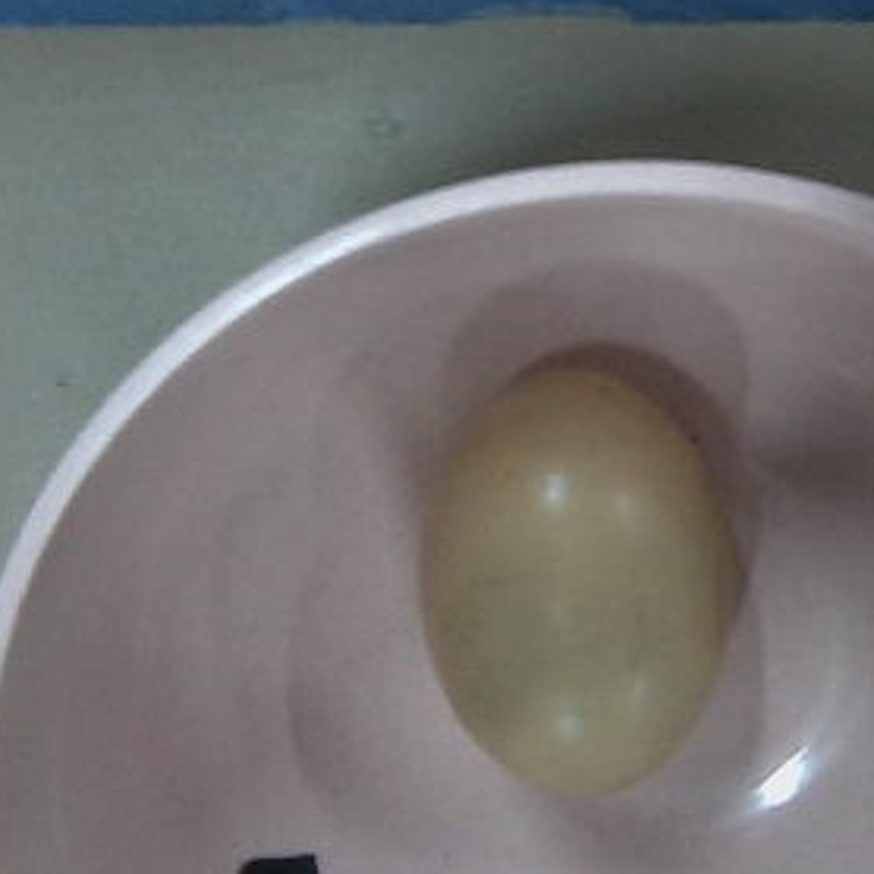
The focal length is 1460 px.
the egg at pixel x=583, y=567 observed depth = 18.7 centimetres
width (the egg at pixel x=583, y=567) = 4.4 centimetres
